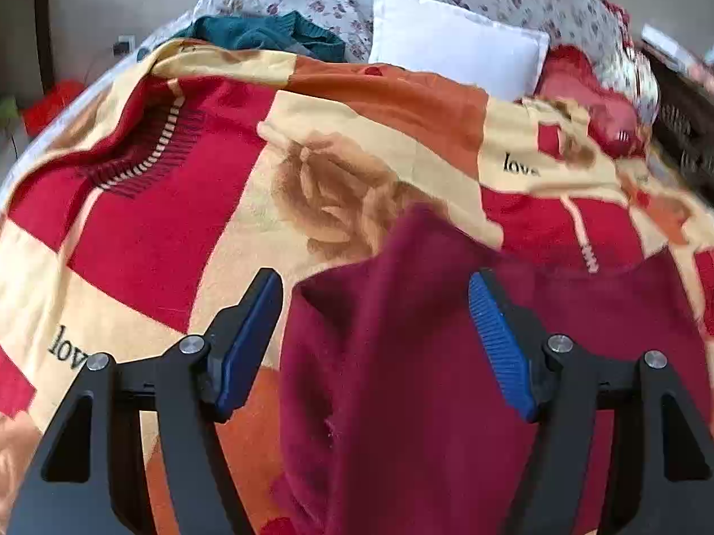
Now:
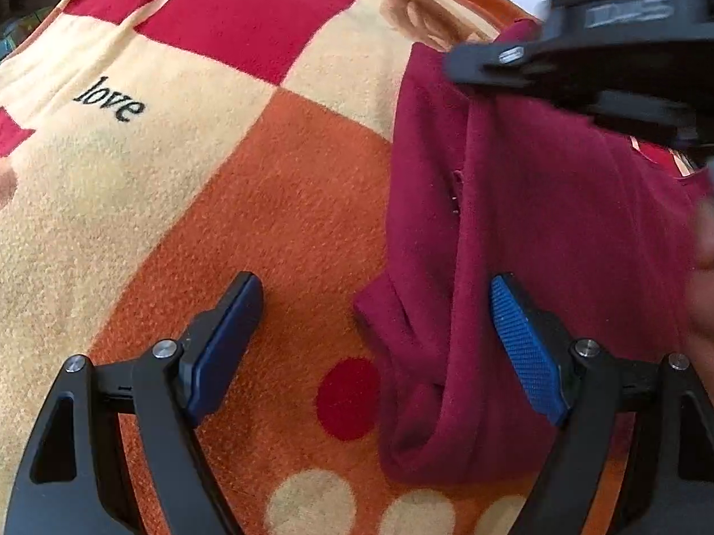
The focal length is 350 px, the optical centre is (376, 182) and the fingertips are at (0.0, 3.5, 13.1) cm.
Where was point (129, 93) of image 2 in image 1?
[86, 350]
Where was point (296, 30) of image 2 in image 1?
[190, 264]
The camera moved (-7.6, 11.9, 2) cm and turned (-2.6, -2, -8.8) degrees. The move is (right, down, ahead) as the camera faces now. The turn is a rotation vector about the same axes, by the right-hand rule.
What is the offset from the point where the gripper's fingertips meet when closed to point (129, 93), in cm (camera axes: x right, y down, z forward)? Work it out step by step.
In image 1: (86, 350)
Lens distortion: too large to triangulate
Estimated depth ≈ 14.2 cm
Right of the camera ≈ -12.7 cm
Down from the camera ≈ -4.5 cm
Offset = (right, down, depth) − fingertips = (-12.7, -4.5, 14.2) − (0.0, 3.5, 13.1) = (-12.7, -8.0, 1.1) cm
Between the fingers? no
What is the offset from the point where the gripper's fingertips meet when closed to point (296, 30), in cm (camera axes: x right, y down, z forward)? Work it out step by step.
In image 1: (190, 264)
Lens distortion: too large to triangulate
Estimated depth ≈ 19.1 cm
Right of the camera ≈ -4.8 cm
Down from the camera ≈ -9.1 cm
Offset = (right, down, depth) − fingertips = (-4.8, -9.1, 19.1) − (0.0, 3.5, 13.1) = (-4.8, -12.6, 6.0) cm
Between the fingers? no
